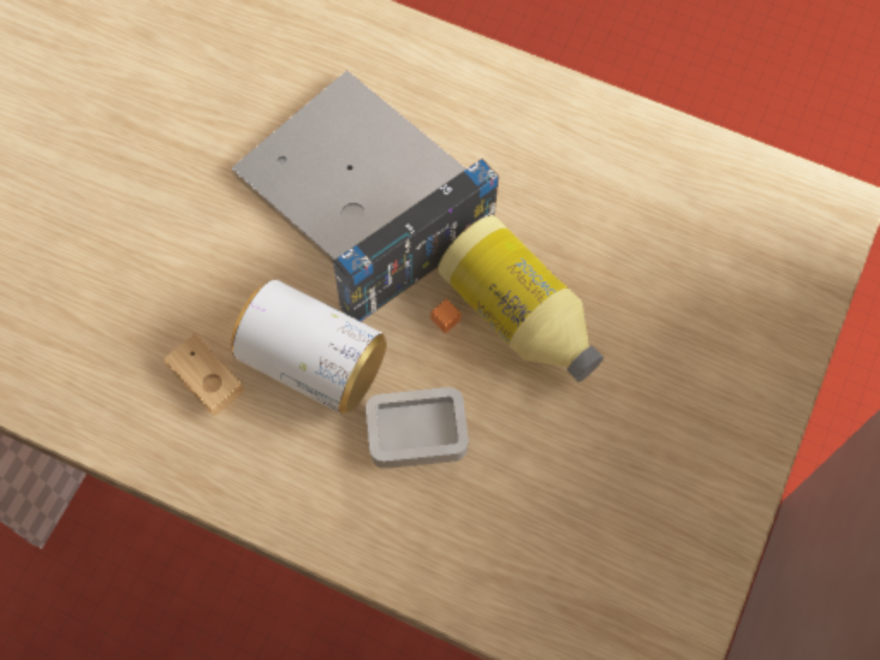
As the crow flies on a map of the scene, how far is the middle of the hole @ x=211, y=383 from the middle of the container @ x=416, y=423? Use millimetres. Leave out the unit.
175

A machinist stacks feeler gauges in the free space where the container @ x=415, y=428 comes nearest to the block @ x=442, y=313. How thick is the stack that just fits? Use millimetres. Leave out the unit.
57

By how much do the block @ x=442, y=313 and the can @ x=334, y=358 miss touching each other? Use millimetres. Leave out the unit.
52

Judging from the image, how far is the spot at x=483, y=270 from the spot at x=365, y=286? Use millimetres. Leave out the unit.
99

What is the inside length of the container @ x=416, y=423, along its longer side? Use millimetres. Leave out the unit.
65

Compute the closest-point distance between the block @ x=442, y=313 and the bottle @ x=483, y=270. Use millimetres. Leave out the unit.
10

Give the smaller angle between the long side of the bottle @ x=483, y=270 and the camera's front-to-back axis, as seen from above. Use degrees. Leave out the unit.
43

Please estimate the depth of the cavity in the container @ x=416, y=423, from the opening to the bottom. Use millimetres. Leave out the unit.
14

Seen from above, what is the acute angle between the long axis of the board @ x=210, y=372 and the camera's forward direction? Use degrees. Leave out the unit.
45

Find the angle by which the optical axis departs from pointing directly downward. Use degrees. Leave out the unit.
23

